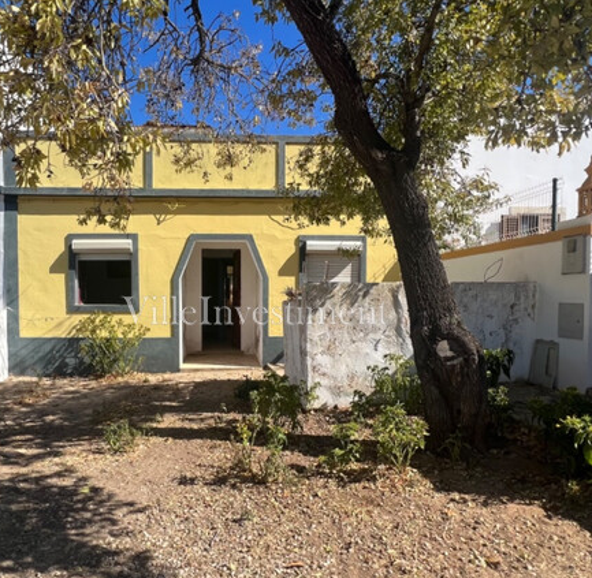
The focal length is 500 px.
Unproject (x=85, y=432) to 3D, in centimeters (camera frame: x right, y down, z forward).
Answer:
(-230, 157, 518)

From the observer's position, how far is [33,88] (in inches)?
114

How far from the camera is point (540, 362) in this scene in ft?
21.2

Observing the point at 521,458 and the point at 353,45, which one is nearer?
the point at 521,458

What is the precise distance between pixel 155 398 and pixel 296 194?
3.57 metres

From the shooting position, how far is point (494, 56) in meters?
3.83

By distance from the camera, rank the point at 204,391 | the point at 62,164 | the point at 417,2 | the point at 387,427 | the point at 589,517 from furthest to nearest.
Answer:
the point at 62,164
the point at 204,391
the point at 417,2
the point at 387,427
the point at 589,517

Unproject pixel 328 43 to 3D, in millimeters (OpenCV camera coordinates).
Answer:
(256, -2012, 4210)

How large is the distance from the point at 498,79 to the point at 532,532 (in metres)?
3.67

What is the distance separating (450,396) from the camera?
13.3 ft

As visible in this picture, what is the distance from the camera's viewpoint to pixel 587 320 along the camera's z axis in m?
5.64

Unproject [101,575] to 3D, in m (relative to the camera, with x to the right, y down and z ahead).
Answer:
(-1.03, 1.53, 2.51)

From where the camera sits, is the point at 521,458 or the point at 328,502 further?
the point at 521,458

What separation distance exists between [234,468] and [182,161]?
4903mm

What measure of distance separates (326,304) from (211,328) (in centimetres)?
717

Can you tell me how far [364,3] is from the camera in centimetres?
527

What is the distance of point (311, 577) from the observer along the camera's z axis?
2.57 metres

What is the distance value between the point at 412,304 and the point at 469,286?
2.95 metres

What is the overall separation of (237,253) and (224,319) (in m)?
1.66

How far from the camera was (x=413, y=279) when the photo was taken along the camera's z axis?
13.8ft

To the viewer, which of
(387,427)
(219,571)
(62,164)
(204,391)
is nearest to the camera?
(219,571)

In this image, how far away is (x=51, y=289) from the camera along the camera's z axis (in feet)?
28.6

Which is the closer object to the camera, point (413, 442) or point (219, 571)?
point (219, 571)
